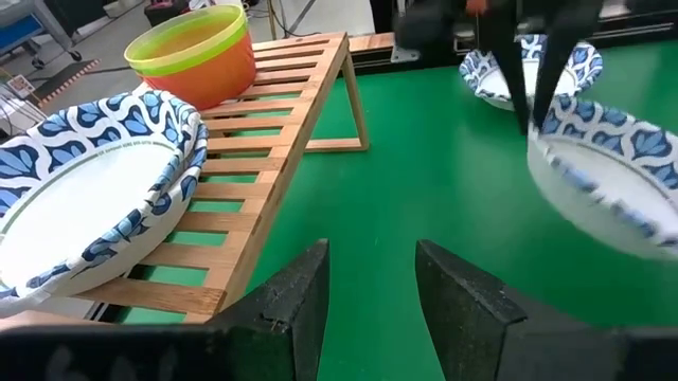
Gripper needs clearance from the small orange bowl at (189, 57). Right or left?
Right
The white bowl at (100, 168) remains still. In the picture, must the small orange bowl at (189, 57) travel down or up to get to it?
Down
Quick one: is the gripper right or left of the white bowl at (100, 168) in the frame?
Right
